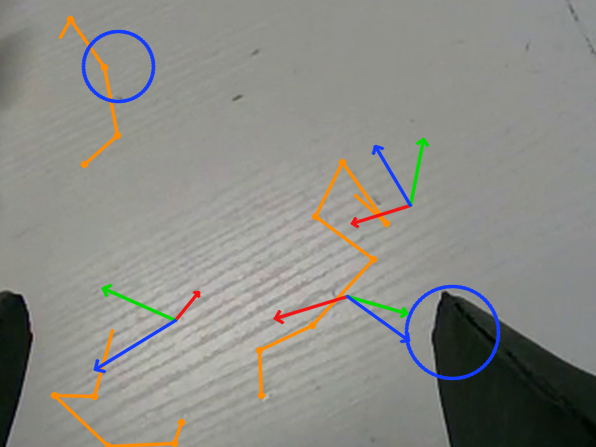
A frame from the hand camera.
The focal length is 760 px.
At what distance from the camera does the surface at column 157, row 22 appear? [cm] 33.3 centimetres
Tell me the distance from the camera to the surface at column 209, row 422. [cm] 28.8 centimetres
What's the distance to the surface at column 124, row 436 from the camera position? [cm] 28.9 centimetres
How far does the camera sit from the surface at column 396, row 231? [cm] 29.8 centimetres
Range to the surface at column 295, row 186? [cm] 30.7 centimetres
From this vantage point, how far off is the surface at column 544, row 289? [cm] 28.7 centimetres
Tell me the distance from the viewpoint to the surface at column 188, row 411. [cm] 28.9 centimetres
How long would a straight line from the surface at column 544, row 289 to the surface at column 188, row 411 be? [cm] 14.2 centimetres
